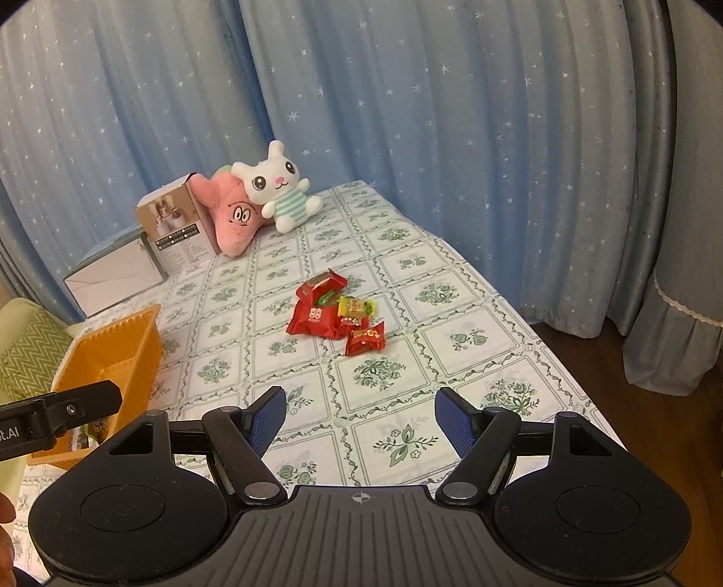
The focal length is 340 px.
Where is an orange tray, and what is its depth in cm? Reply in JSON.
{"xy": [124, 353], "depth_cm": 47.8}
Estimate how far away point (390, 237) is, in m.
0.559
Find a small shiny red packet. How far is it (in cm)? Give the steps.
Location: (367, 339)
Endpoints: (346, 343), (383, 335)
Size in pixels = √((383 - 346)² + (343 - 335)²) = 38 px
Physical size ≈ 4.2 cm
Distance from the camera = focal length × physical size / size in pixels = 340 × 4.2 / 38 = 37.6 cm
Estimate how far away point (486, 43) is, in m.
0.627
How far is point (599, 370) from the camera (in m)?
1.067
